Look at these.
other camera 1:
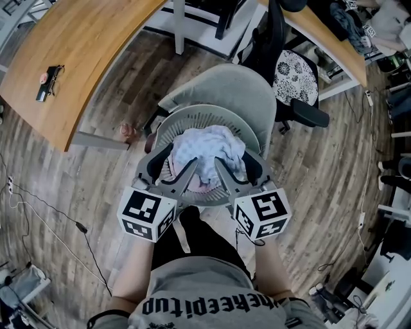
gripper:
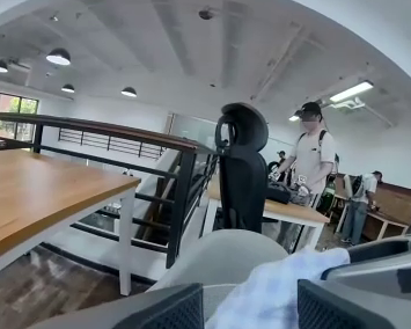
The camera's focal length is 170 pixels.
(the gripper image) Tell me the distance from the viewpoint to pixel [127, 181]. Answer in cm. 81cm
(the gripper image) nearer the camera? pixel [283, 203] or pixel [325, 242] Pixel [283, 203]
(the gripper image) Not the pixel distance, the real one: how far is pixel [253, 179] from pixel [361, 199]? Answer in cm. 344cm
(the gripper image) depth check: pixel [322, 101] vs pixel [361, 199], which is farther Pixel [322, 101]
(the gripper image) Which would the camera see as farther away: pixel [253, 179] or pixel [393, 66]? Pixel [393, 66]
